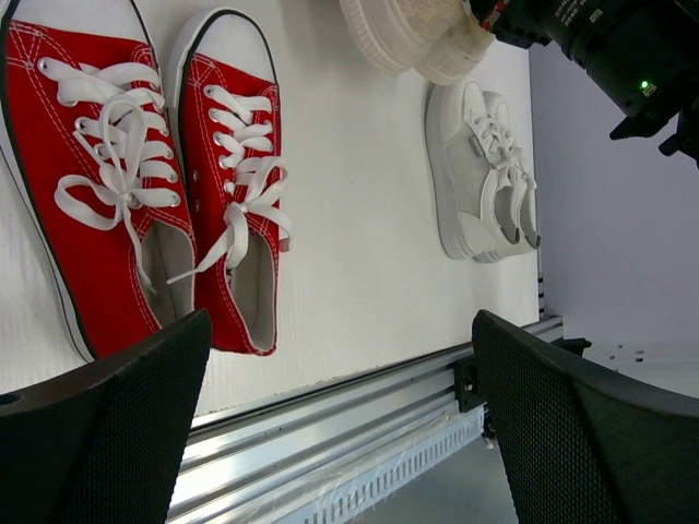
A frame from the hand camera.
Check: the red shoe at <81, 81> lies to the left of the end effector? Yes.
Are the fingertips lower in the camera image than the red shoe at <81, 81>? Yes.
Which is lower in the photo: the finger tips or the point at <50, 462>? The point at <50, 462>.
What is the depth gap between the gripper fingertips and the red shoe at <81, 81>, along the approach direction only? About 138 mm.
